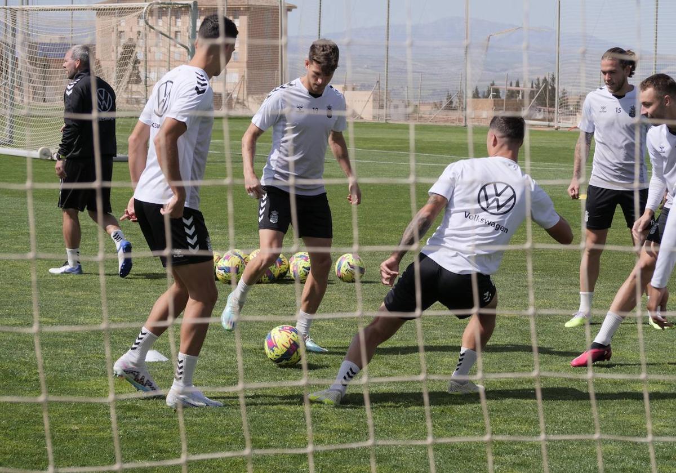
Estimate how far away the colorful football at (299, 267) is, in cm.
1743.7
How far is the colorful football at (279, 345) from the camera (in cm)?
1197.7
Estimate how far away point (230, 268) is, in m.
17.562
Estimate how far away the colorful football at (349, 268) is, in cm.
1746.9
